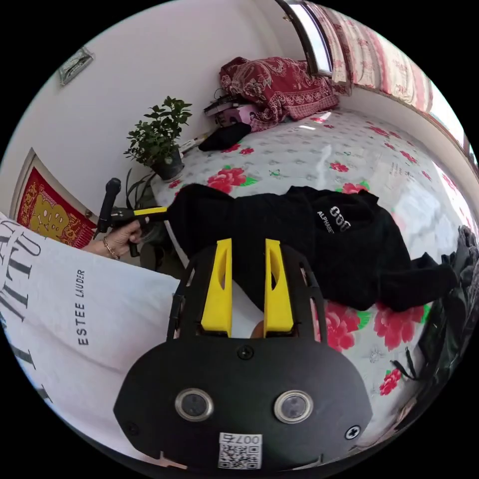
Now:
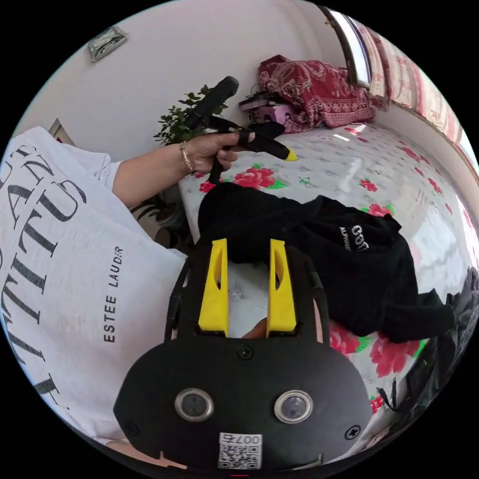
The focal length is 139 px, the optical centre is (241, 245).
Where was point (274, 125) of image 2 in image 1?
[240, 126]
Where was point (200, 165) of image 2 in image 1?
moved
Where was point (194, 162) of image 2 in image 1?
moved
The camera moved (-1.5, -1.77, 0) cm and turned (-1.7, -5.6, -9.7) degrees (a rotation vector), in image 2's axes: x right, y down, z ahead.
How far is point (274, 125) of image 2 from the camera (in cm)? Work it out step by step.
Same point in image 1: (240, 126)
Lens distortion: too large to triangulate
Depth ~ 65.6 cm
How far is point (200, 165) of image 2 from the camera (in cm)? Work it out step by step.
Same point in image 1: it moved, so can't triangulate
Depth ~ 24.3 cm
